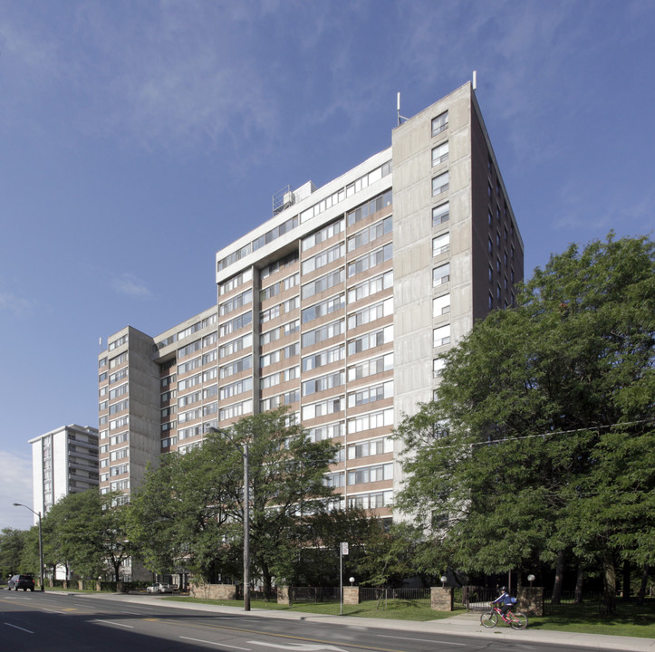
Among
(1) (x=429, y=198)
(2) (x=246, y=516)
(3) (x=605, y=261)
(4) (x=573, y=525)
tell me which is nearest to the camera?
(4) (x=573, y=525)

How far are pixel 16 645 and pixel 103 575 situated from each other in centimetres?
5426

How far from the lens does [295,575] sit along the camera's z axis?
42.0m

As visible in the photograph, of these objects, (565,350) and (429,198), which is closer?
(565,350)

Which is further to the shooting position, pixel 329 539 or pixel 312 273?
pixel 312 273

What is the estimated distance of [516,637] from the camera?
2205cm

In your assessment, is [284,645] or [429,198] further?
[429,198]

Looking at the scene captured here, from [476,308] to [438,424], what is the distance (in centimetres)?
1837

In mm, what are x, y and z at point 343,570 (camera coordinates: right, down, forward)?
(1149, 17210, 44906)

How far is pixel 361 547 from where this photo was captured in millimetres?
42719

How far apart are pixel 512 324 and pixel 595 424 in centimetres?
569

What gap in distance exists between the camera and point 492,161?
58719 millimetres

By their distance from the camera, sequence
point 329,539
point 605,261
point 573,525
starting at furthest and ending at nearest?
point 329,539 > point 605,261 > point 573,525

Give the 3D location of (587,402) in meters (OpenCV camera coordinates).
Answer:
(11.30, 3.33, 27.69)

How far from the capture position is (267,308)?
71.9 meters

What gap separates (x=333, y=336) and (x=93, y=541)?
3323 centimetres

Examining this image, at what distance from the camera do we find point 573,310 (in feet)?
95.6

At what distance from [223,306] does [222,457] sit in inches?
1420

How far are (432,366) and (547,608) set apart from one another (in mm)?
22857

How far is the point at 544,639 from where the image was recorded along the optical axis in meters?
21.2

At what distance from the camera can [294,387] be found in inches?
2611

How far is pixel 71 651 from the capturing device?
18250mm

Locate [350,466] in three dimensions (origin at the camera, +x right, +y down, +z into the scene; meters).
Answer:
(2.03, 12.62, 57.06)
